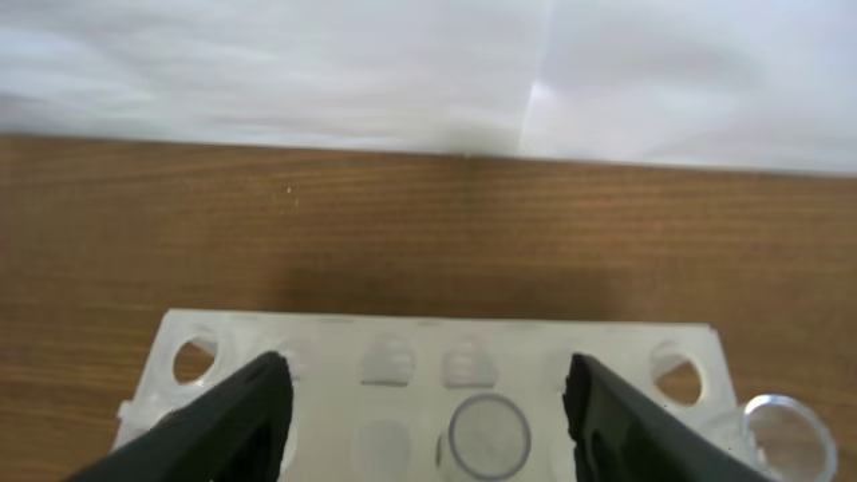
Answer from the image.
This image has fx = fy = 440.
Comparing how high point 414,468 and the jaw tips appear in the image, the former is lower.
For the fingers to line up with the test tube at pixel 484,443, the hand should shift 1.6 cm right.
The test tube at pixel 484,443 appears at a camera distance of 12.8 cm.
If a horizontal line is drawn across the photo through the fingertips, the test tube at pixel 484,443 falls below it.
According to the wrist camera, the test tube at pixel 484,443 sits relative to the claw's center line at 3.8 cm down.
